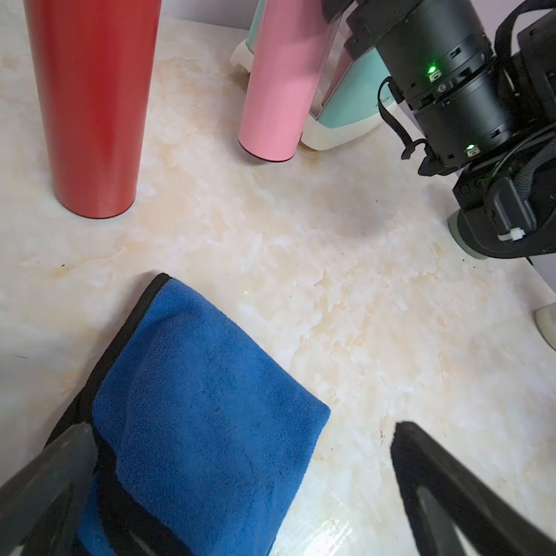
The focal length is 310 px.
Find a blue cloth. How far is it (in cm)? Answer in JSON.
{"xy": [206, 420], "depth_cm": 18.2}
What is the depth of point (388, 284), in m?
0.354
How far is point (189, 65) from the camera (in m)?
0.409
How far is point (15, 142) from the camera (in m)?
0.260
